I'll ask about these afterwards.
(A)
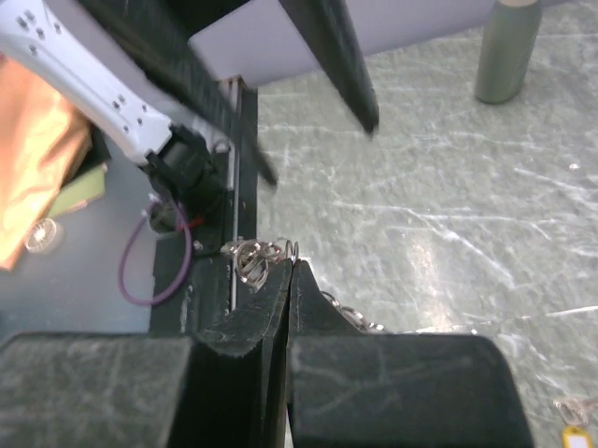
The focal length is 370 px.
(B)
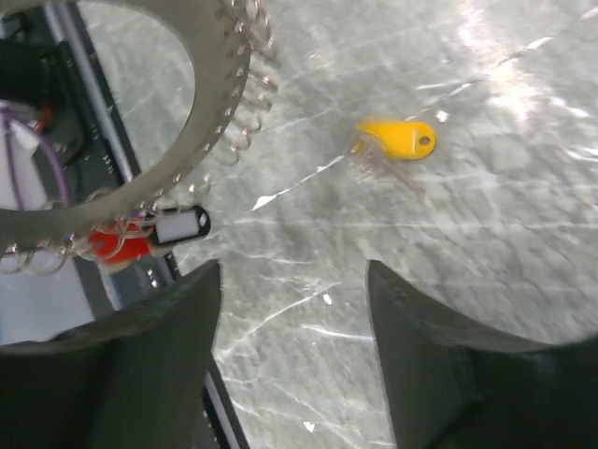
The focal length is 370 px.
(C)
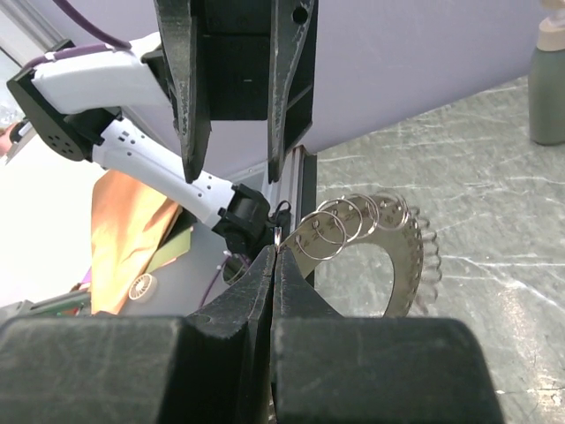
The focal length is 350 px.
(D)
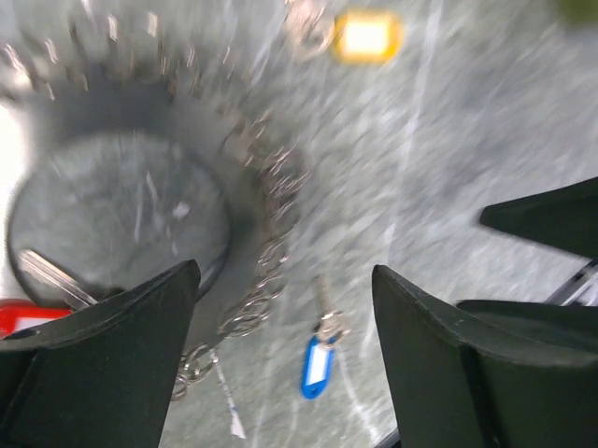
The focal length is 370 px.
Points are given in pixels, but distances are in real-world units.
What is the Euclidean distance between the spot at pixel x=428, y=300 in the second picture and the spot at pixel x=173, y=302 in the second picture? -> 6.9 centimeters.
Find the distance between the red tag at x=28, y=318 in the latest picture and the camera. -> 13.8 centimeters.
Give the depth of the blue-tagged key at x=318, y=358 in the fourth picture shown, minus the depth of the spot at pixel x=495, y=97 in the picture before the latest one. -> -37.6 centimeters.
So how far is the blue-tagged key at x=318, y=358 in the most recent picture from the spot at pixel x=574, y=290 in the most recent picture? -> 42.8 centimeters.
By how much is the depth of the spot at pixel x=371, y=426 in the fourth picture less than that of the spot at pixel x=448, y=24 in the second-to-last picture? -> 29.5 centimeters.
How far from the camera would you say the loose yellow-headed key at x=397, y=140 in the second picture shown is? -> 21.5 centimeters.
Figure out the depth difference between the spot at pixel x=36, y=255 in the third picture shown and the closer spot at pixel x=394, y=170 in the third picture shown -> 64.4 centimeters.
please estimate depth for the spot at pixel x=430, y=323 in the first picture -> 41.7 centimeters.
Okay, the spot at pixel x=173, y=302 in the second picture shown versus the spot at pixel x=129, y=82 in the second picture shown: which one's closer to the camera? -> The spot at pixel x=173, y=302 in the second picture shown.
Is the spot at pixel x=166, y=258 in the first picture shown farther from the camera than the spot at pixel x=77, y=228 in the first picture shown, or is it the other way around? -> The spot at pixel x=77, y=228 in the first picture shown.
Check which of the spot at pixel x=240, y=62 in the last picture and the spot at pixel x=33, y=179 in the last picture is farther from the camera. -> The spot at pixel x=240, y=62 in the last picture.
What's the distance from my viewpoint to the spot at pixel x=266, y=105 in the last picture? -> 17.5 centimeters.
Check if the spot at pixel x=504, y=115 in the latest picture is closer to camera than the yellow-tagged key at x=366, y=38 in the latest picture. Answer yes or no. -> No.
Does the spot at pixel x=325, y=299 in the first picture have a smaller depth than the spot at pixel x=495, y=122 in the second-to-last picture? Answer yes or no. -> Yes.
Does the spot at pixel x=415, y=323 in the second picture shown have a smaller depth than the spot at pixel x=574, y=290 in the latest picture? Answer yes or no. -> Yes.
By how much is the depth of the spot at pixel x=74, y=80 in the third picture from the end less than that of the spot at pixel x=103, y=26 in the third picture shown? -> 23.8 centimeters.
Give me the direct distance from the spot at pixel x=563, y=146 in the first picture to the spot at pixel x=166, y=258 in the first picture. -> 57.9 centimeters.
